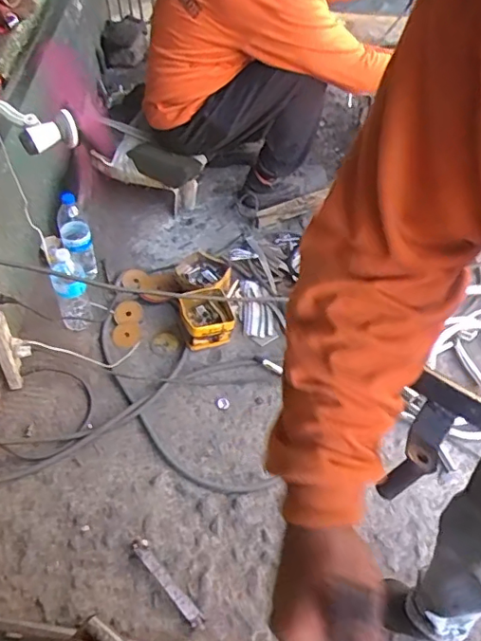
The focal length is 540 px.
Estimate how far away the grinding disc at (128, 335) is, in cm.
137.4
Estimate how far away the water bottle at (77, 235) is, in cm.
138.9
